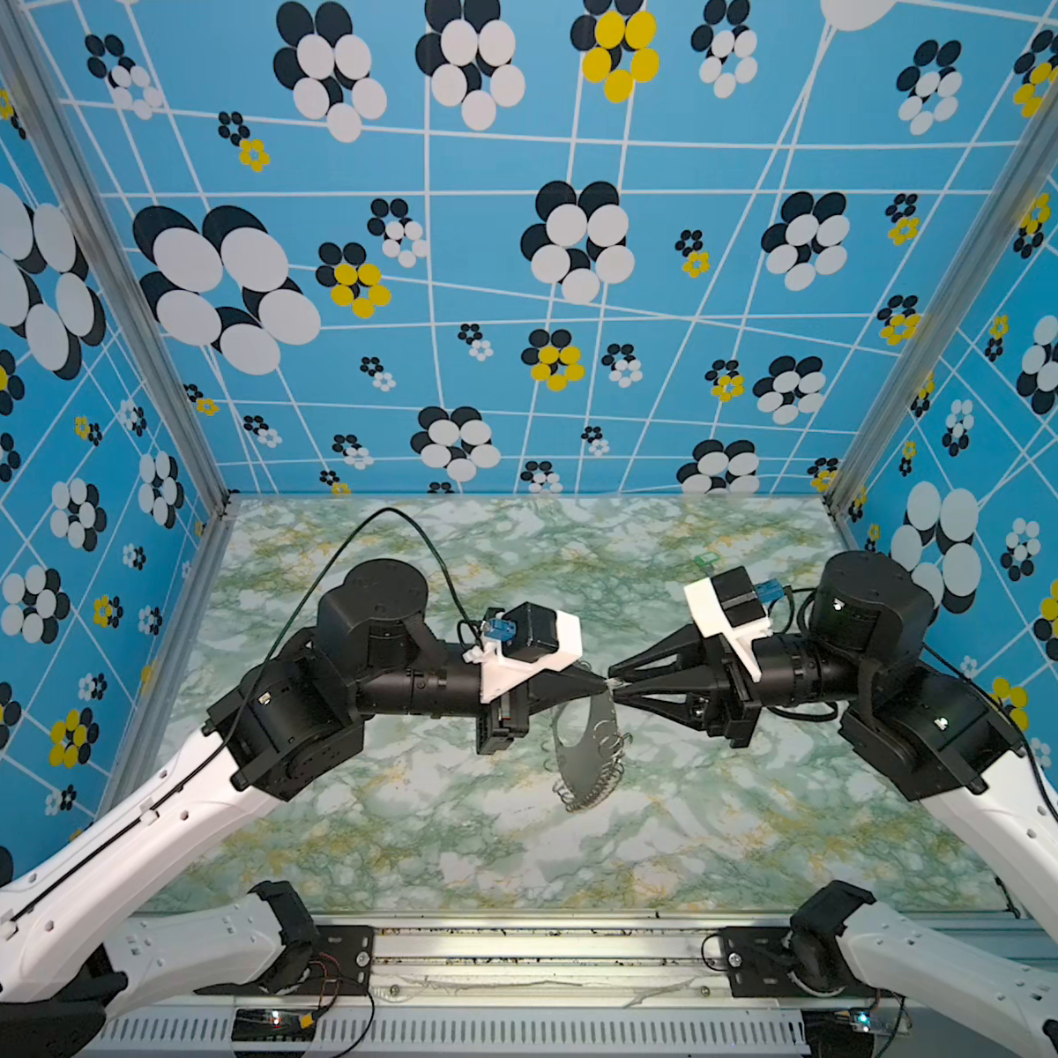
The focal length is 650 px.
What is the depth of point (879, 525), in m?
1.15
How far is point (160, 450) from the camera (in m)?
1.06
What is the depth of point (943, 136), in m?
0.80
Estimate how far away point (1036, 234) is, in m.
0.81
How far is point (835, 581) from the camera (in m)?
0.46
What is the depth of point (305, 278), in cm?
94.1
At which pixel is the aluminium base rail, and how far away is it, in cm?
(633, 992), 73.3 cm
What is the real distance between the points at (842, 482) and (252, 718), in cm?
114.7
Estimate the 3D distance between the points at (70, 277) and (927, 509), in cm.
127.7
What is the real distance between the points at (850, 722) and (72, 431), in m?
0.95
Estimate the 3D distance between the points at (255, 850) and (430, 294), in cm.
80.6
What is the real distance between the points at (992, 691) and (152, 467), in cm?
129.1
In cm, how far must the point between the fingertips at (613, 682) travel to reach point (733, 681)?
9.4
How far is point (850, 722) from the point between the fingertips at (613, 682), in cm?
17.4
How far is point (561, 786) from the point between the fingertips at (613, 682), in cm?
17.9
